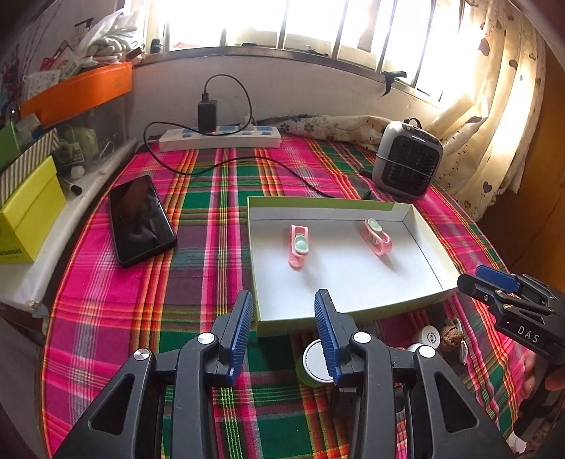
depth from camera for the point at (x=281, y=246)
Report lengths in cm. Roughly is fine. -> 24 centimetres
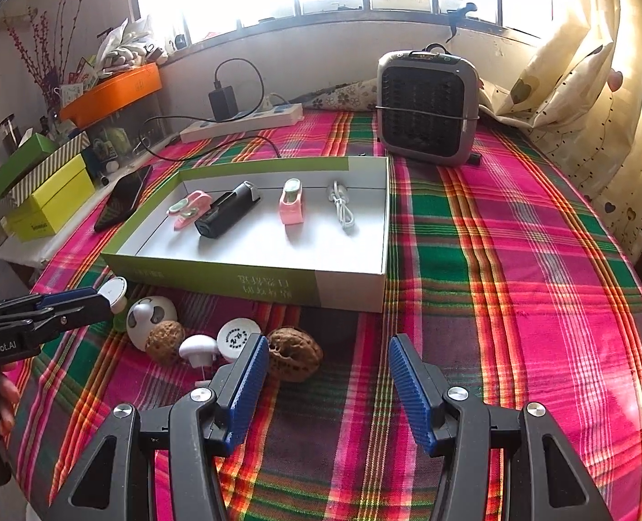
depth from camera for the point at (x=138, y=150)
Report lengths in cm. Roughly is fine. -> 53 centimetres
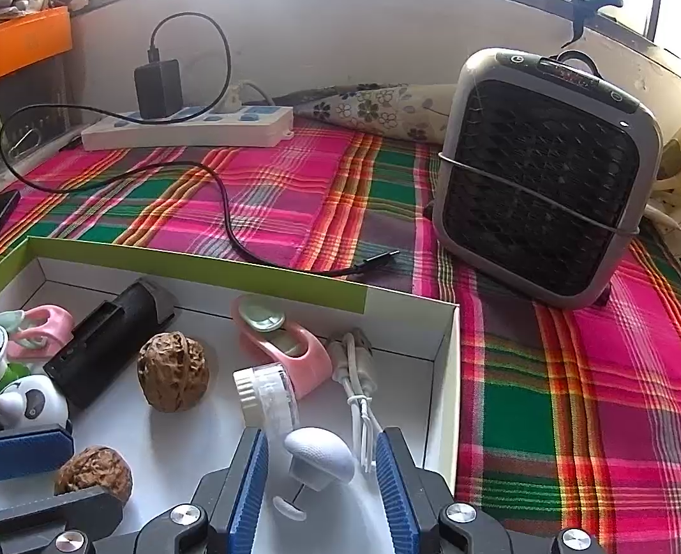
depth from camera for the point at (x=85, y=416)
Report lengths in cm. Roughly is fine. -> 13 centimetres
